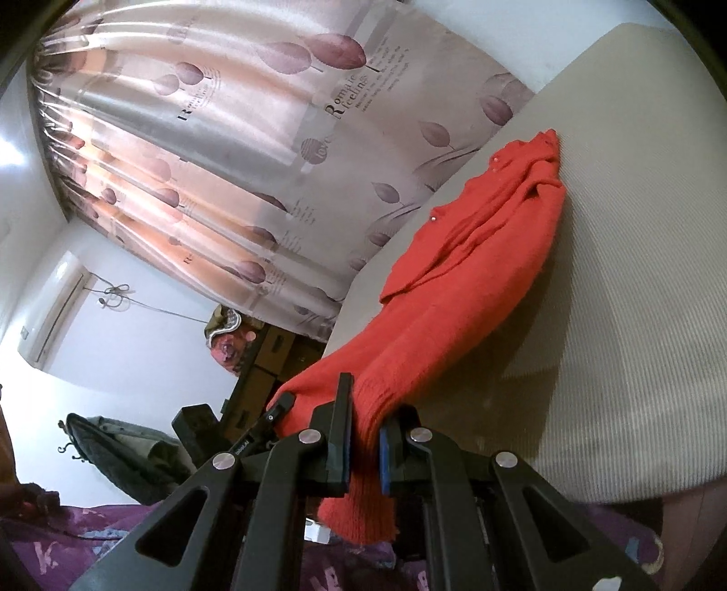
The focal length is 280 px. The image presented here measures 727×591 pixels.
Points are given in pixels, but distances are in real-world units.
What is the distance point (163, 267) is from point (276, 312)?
0.742m

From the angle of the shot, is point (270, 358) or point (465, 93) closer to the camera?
point (465, 93)

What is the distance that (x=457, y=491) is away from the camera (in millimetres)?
54

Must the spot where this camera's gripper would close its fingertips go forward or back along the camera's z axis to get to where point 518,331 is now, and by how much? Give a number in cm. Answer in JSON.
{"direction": "forward", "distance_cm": 9.8}

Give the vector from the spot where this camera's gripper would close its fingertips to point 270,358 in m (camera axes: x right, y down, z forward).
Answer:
(-0.461, 0.212, 1.199)

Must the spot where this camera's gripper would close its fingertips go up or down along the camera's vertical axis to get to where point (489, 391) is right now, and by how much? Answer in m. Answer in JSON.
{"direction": "down", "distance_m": 0.038}

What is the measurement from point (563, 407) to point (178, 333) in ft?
6.399

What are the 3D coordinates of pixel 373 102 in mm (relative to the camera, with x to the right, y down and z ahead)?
(23, -426, 464)

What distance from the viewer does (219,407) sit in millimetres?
1510

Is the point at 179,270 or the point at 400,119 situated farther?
the point at 179,270

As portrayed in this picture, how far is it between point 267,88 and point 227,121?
6.30 inches

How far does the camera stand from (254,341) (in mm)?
1374

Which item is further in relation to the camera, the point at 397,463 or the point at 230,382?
the point at 230,382

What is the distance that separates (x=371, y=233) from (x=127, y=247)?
1552 millimetres

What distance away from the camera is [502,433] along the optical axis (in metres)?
0.188

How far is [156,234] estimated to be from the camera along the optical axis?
1.170 meters

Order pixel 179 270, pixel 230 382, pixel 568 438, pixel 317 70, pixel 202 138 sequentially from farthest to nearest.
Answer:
pixel 230 382, pixel 179 270, pixel 202 138, pixel 317 70, pixel 568 438

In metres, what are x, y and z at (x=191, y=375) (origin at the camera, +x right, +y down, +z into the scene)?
(-1.082, 0.423, 1.505)

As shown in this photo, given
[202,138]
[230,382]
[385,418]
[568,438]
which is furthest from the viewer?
[230,382]

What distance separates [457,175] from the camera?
0.560 m

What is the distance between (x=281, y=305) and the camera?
126.0cm

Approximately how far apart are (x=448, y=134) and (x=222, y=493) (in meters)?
0.665

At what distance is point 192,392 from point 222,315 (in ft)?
1.925

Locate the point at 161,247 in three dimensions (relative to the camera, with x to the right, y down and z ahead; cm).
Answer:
(-107.6, -32.4, 119.6)

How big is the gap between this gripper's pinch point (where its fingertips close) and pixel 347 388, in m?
0.026

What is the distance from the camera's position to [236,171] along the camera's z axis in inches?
27.96

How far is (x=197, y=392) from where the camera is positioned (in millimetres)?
1483
